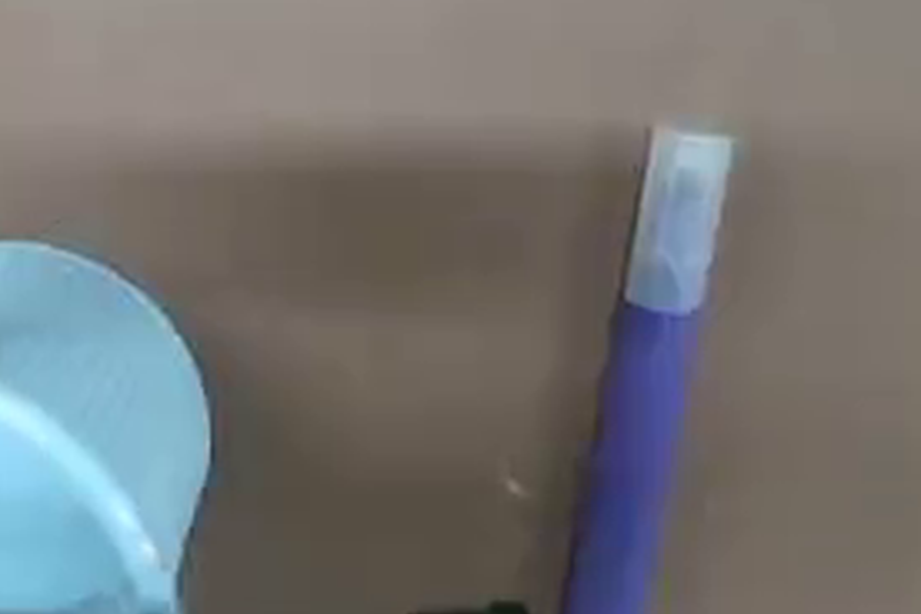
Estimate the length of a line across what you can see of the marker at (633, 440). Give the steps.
Real size ≈ 1.7 cm
Edges: (595, 433), (677, 449)
Apparent size = sqrt((677 - 595)^2 + (449 - 433)^2) = 84 px
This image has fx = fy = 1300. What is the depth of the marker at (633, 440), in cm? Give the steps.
Distance = focal length * real size / apparent size = 1300 * 1.7 / 84 = 26.3 cm
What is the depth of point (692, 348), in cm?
26.0
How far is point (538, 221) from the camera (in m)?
0.26
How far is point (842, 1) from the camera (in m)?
0.25
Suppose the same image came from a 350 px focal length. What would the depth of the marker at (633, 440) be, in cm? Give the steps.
Distance = focal length * real size / apparent size = 350 * 1.7 / 84 = 7.1 cm
